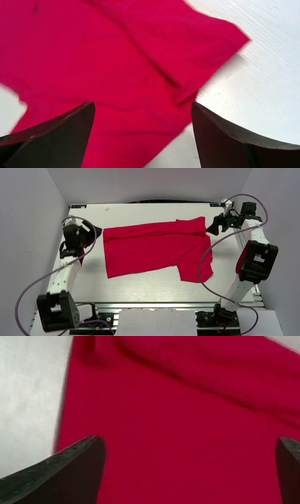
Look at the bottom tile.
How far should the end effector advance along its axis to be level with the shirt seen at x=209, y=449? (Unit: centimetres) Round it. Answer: approx. 12 centimetres
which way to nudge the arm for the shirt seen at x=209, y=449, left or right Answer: right
